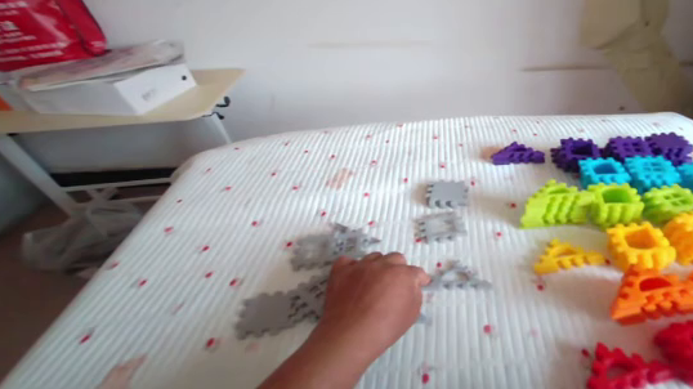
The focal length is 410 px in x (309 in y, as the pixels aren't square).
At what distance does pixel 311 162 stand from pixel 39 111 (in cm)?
97.5

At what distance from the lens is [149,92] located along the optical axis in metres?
1.15

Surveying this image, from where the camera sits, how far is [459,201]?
513mm

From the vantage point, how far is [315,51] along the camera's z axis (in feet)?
4.47

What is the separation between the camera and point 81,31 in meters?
1.26

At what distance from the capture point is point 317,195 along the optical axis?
0.60 metres

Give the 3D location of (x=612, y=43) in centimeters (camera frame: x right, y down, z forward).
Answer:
(80.4, -60.5, 100.7)

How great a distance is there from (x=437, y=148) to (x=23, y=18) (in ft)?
4.00

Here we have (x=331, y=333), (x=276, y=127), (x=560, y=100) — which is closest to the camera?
(x=331, y=333)

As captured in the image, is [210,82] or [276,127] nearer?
[210,82]

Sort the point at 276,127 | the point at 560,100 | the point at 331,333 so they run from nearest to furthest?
the point at 331,333
the point at 560,100
the point at 276,127

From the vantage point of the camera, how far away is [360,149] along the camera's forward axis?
0.67m

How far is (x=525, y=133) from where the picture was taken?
613mm

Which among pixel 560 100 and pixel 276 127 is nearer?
pixel 560 100

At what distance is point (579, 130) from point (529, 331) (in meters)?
0.42

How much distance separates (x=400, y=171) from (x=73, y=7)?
120.9 cm

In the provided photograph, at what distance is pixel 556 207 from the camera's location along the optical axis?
1.407ft

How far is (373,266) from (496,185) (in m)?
0.25

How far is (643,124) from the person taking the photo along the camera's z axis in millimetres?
566

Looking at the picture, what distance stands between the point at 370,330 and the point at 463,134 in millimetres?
428

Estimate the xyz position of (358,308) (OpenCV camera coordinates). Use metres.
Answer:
(0.014, 0.114, 0.360)

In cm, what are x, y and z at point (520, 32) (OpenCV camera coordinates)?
(51.8, -66.0, 107.7)
